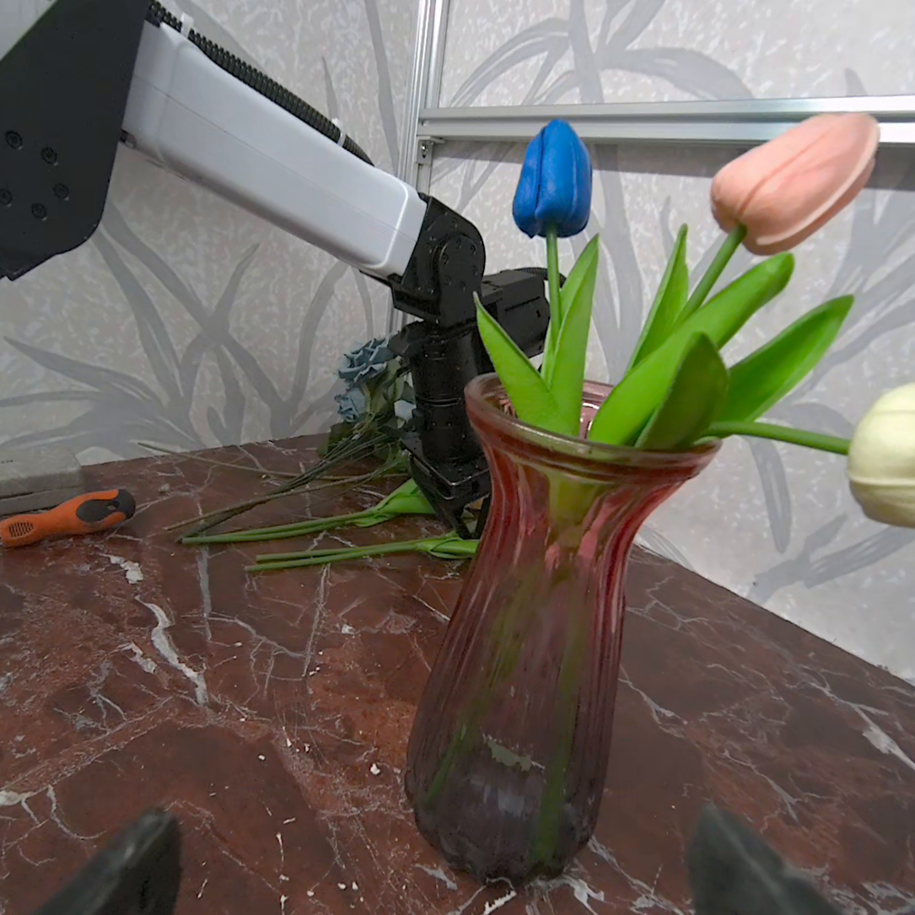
Which would be the incorrect pick if the instruction was 'take the one on the left in this view', the screwdriver at pixel x=97, y=511 or the pink tulip at pixel x=794, y=180?
[1] the screwdriver
[2] the pink tulip
Answer: 2
A mislabeled point sits on the screwdriver at pixel x=97, y=511 although it was supposed to mark the pink tulip at pixel x=794, y=180. Is the mistake an offset to the right or left?
[1] left
[2] right
Answer: 1
